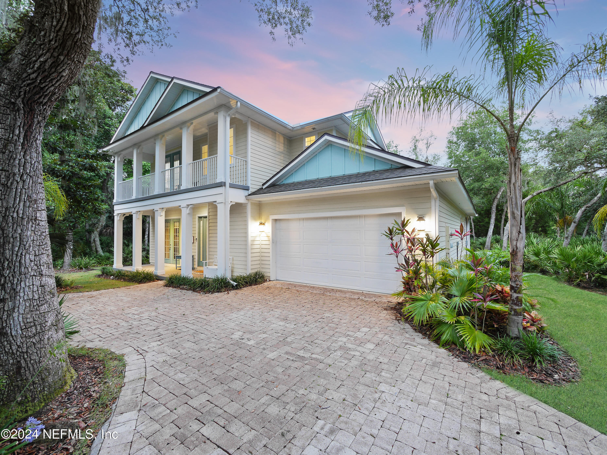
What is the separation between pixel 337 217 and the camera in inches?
293

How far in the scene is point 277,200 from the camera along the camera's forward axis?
27.9 ft

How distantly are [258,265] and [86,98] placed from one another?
661 cm

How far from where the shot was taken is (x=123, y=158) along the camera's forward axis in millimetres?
12445

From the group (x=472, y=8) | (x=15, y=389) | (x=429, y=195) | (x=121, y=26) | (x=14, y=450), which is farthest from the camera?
(x=429, y=195)

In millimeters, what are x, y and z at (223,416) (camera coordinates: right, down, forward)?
(-724, 1708, 2279)

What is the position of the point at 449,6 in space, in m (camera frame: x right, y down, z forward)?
(2.09, -3.18, 3.62)

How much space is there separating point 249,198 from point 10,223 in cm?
634

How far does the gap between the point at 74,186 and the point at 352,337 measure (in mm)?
10732

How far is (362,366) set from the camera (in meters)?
3.15

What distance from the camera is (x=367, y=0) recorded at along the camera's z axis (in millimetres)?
4277

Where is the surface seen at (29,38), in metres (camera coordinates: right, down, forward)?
(-2.42, -1.67, 2.22)

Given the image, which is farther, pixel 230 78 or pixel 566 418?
pixel 230 78

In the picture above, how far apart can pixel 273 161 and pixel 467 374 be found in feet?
28.3

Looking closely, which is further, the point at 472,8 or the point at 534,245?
the point at 534,245

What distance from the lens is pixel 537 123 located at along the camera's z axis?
15.4 m

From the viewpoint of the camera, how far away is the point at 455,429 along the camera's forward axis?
6.93 feet

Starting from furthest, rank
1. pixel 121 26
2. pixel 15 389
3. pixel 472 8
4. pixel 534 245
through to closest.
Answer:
1. pixel 534 245
2. pixel 121 26
3. pixel 472 8
4. pixel 15 389

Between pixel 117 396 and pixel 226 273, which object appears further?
pixel 226 273

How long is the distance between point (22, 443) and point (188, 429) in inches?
42.6

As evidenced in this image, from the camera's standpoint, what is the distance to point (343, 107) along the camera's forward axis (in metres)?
13.1

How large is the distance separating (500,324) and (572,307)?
3.18 meters

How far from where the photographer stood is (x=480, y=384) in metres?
2.78
